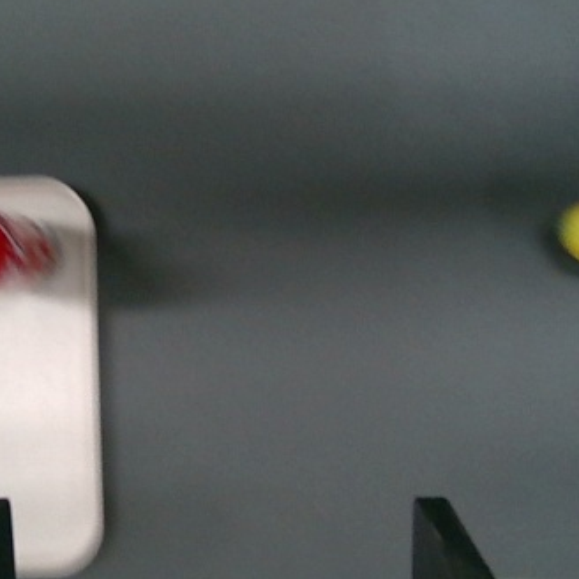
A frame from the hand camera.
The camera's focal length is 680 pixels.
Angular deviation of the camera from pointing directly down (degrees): 5
